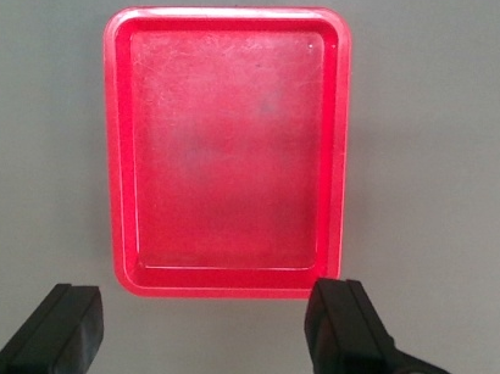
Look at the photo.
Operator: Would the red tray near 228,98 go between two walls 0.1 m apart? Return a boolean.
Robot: False
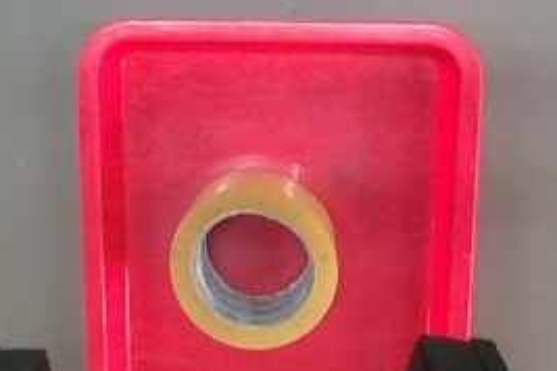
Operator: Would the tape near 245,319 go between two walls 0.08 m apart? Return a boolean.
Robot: False
